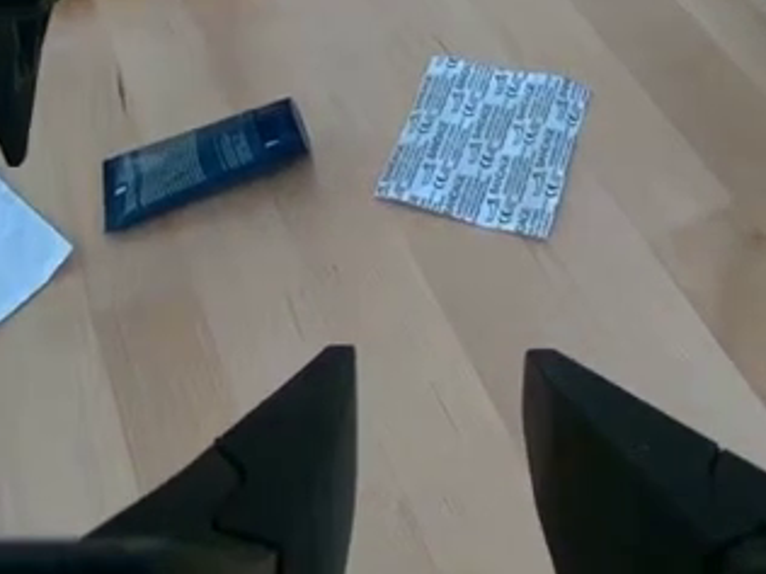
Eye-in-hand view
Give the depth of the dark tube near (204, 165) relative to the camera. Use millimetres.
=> 364 millimetres
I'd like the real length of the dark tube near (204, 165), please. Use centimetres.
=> 10.1 centimetres
